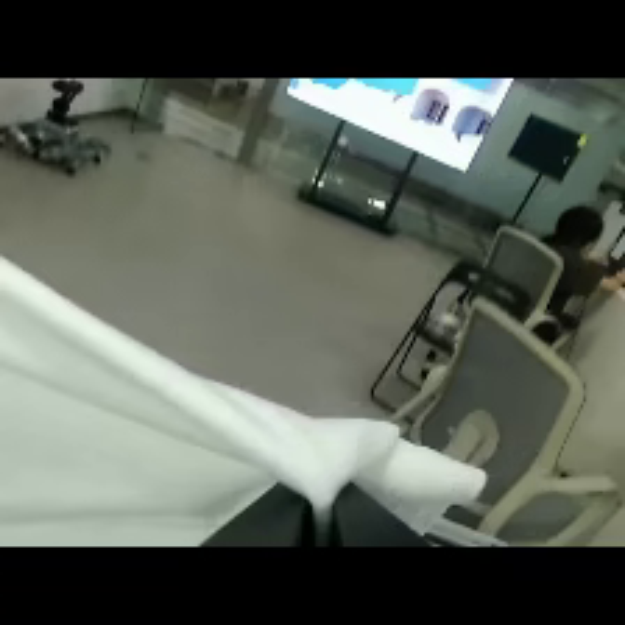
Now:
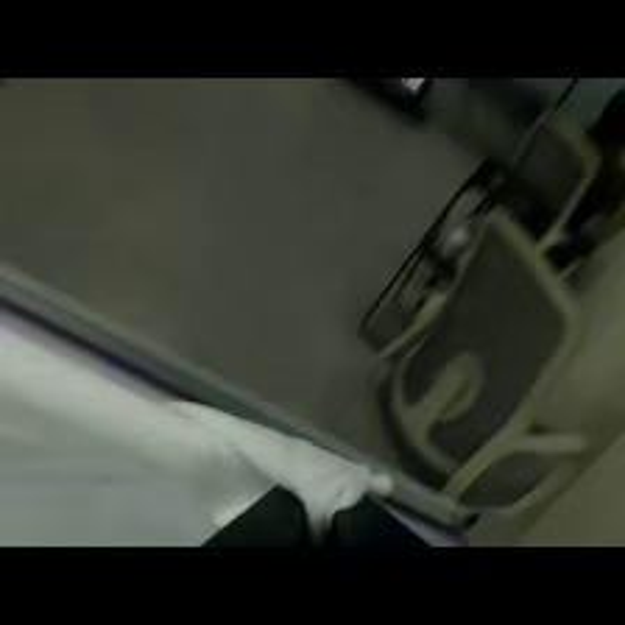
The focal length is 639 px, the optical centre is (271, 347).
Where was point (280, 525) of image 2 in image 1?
on the gripper
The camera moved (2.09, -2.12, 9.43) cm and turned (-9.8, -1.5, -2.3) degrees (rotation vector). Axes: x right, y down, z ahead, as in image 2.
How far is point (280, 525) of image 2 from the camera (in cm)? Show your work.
In image 1: it moves with the camera, so can't triangulate
Depth by eye ≈ 12.4 cm
